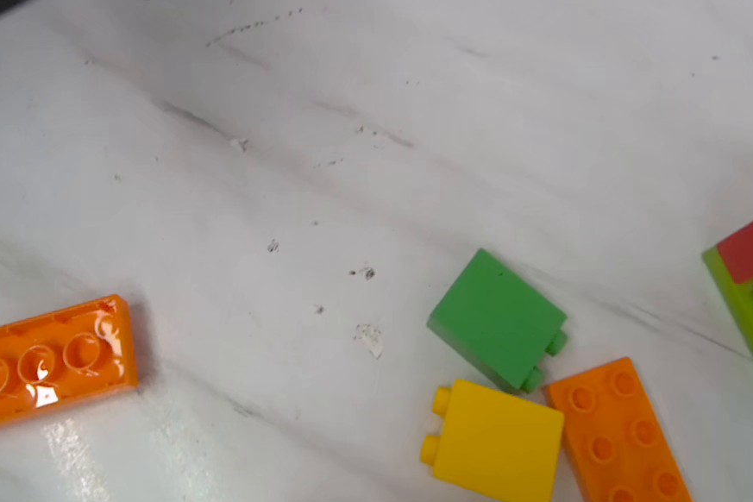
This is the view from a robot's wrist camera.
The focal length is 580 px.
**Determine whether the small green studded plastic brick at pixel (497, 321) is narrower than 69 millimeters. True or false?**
True.

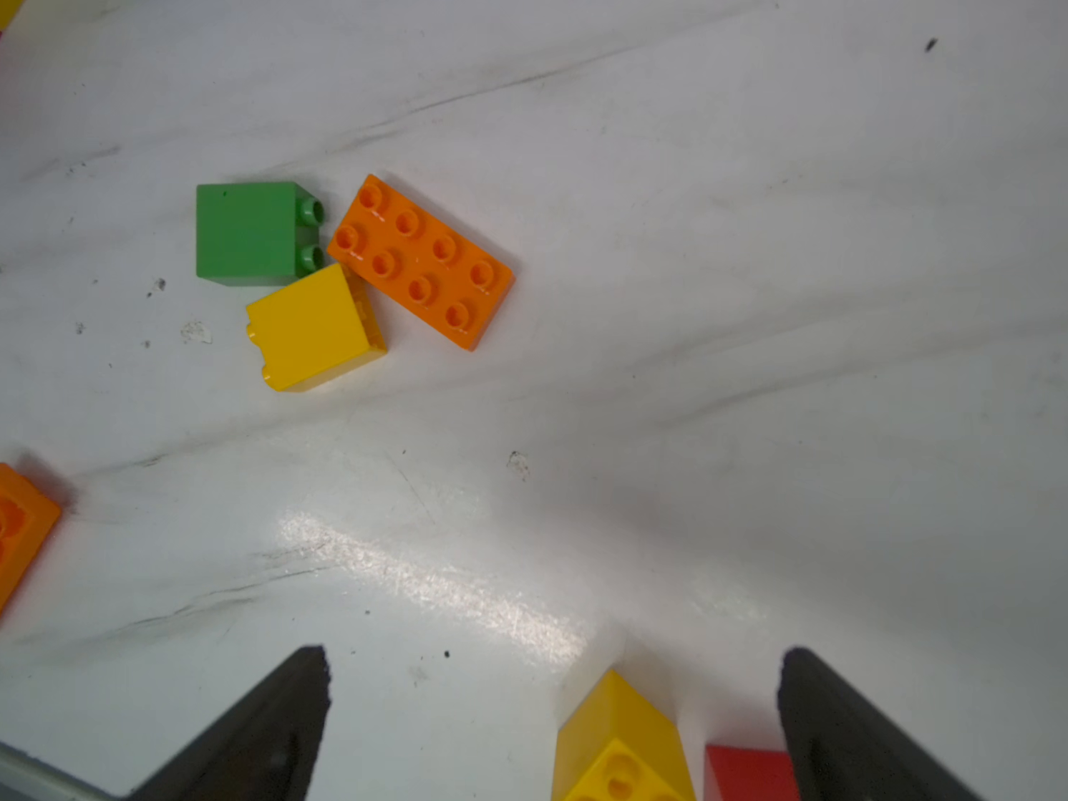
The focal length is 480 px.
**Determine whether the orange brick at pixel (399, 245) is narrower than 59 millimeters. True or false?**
True.

